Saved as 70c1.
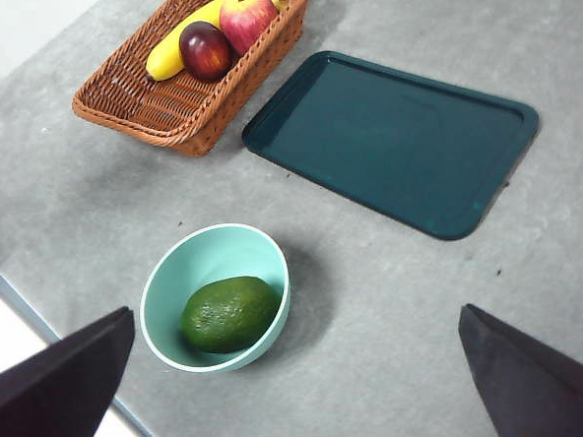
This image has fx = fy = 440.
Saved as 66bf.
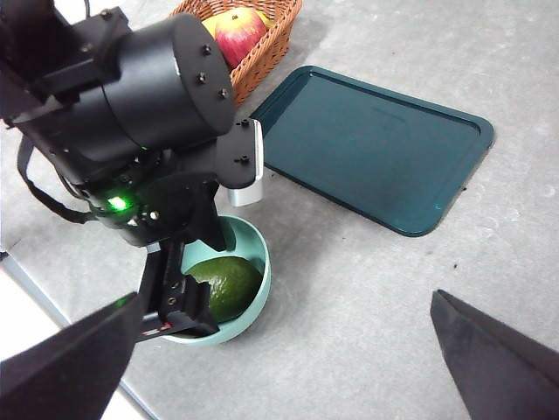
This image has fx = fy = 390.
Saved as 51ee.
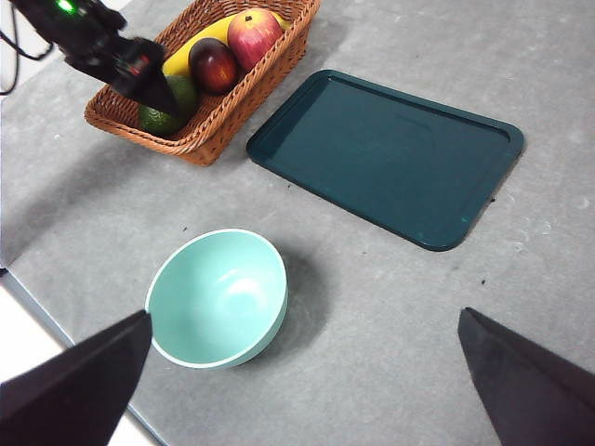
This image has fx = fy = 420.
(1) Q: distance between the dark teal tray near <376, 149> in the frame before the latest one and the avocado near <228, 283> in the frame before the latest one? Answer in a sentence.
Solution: distance from the dark teal tray near <376, 149> in the frame before the latest one to the avocado near <228, 283> in the frame before the latest one is roughly 226 millimeters
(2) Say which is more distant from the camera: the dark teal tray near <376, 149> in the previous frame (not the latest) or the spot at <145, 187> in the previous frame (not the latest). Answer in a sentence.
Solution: Measured from the camera, the farther of the dark teal tray near <376, 149> in the previous frame (not the latest) and the spot at <145, 187> in the previous frame (not the latest) is the dark teal tray near <376, 149> in the previous frame (not the latest).
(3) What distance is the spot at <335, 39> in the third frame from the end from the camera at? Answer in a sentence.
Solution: From the lens, the spot at <335, 39> in the third frame from the end is about 551 millimeters away.
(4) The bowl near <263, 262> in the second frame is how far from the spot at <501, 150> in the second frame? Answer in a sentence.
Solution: The actual distance between the spot at <501, 150> in the second frame and the bowl near <263, 262> in the second frame is close to 269 millimeters.
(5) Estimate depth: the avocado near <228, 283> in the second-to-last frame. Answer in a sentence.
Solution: The distance from the camera to the avocado near <228, 283> in the second-to-last frame comes out to 327 millimeters.
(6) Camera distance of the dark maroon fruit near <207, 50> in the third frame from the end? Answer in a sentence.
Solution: From the lens, the dark maroon fruit near <207, 50> in the third frame from the end is about 513 millimeters away.
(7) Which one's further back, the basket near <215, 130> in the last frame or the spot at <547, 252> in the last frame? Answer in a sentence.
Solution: Of the basket near <215, 130> in the last frame and the spot at <547, 252> in the last frame, the one sitting further away is the basket near <215, 130> in the last frame.
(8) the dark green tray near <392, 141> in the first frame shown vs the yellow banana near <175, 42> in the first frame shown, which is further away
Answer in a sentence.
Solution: Measured from the camera, the farther of the dark green tray near <392, 141> in the first frame shown and the yellow banana near <175, 42> in the first frame shown is the yellow banana.
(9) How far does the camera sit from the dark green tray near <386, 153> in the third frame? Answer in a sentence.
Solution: By my estimate, the dark green tray near <386, 153> in the third frame is 447 millimeters from the camera.
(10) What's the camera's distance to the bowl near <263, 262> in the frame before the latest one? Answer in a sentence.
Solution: Measured from the camera, the bowl near <263, 262> in the frame before the latest one is 363 millimeters away.
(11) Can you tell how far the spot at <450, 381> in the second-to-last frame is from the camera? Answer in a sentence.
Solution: The estimated depth of the spot at <450, 381> in the second-to-last frame from the camera is 304 millimeters.
